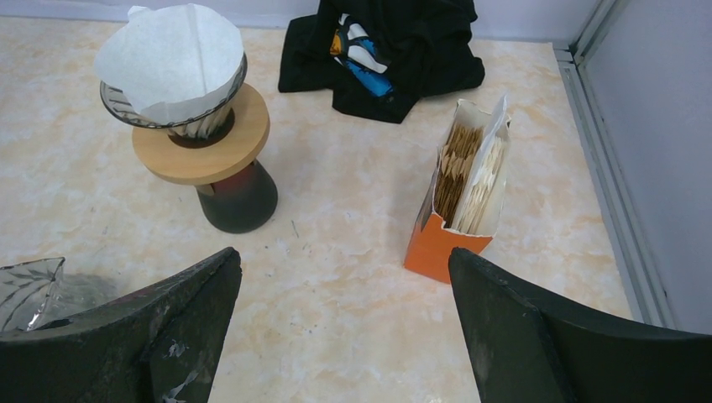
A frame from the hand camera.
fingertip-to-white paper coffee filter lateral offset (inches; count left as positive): +5.9
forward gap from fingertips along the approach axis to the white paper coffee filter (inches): 8.0
